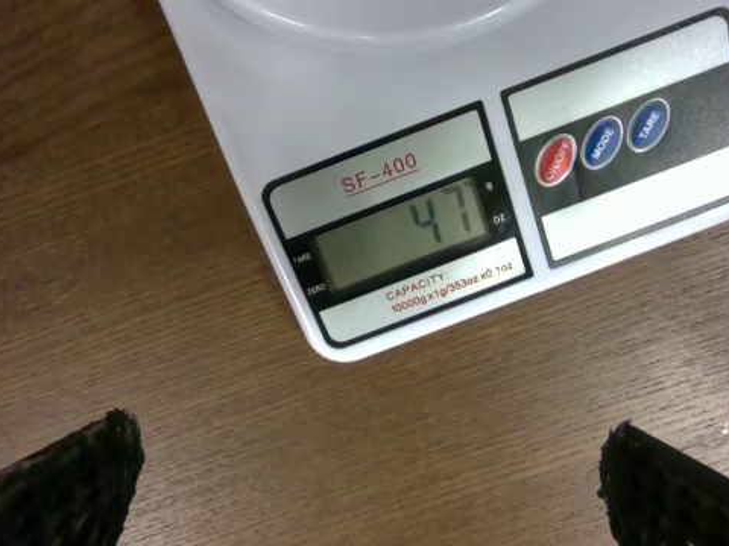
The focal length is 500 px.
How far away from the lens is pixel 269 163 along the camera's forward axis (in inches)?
5.64

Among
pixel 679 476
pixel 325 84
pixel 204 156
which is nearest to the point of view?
pixel 679 476

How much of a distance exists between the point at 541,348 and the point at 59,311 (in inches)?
6.70

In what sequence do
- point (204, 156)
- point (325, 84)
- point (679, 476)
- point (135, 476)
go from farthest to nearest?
point (204, 156)
point (325, 84)
point (135, 476)
point (679, 476)

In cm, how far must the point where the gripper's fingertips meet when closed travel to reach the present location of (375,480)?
9.8

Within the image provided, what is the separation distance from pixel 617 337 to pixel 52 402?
0.204m

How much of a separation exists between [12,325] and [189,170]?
0.084 meters

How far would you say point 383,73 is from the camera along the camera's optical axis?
0.452 ft

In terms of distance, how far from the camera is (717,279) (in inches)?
6.66

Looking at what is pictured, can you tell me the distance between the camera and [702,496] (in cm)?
6.7

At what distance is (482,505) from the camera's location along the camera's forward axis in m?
0.184

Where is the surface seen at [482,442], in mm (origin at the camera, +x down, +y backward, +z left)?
(62, -180, -44)

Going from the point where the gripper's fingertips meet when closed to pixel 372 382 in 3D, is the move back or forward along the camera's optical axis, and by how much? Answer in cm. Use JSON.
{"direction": "forward", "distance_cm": 8.2}

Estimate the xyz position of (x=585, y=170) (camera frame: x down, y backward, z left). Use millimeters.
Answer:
(-31, -147, -67)

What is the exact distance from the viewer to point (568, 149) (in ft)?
0.475

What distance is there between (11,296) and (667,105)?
0.222 meters

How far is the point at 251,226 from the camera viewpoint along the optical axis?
0.169 m

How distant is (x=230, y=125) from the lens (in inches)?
5.54

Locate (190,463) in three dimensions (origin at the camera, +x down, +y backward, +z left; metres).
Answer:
(0.070, -0.183, 0.064)

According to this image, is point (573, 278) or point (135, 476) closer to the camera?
point (135, 476)

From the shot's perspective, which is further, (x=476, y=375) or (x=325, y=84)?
(x=476, y=375)

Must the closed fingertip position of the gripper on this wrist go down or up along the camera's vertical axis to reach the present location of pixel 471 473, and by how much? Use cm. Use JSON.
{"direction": "down", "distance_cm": 4.1}

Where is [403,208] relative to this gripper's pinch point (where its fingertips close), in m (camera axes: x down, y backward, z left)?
(-0.053, -0.053, -0.009)

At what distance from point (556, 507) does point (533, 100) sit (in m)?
0.147

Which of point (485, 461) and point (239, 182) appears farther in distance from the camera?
point (485, 461)

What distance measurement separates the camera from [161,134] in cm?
16.5

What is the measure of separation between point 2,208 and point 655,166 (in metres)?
0.212
